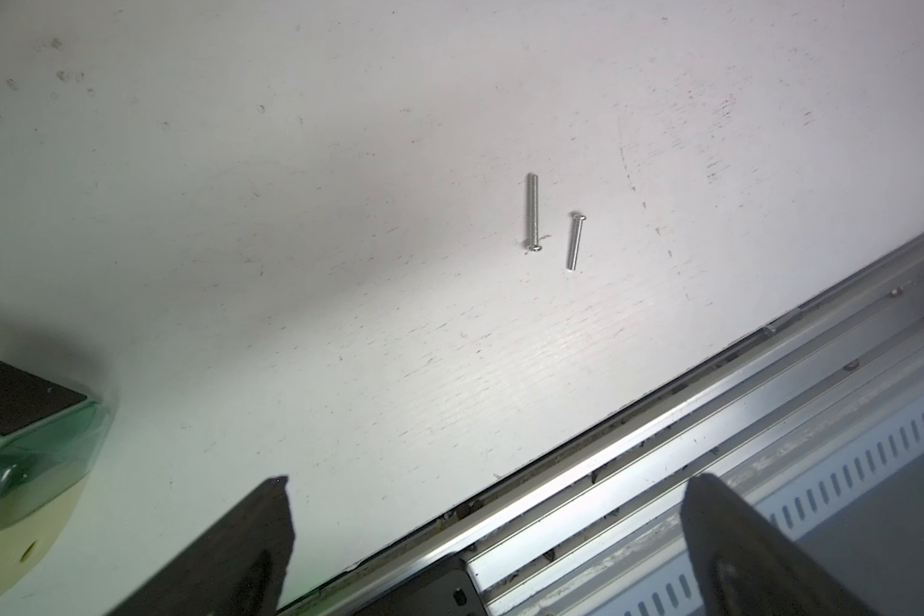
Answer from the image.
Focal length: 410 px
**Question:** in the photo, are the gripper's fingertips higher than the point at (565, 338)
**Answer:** no

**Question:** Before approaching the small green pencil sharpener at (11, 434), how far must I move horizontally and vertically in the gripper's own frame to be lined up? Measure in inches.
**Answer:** left by 7.8 / down by 1.8

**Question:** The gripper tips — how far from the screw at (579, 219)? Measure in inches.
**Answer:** 7.1

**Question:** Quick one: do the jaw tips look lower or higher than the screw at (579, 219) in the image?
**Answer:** lower

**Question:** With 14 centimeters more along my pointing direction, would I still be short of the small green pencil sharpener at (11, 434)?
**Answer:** no

